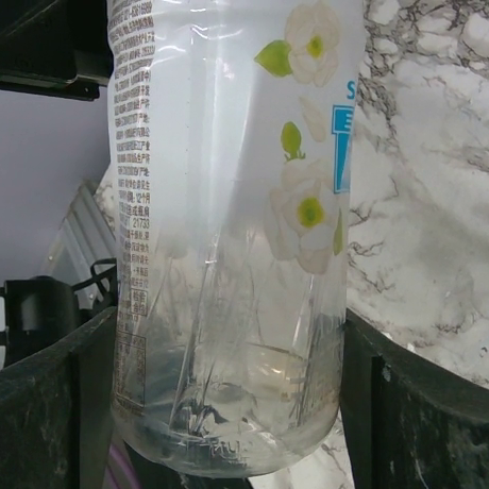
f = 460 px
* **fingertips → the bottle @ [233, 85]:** 78mm.
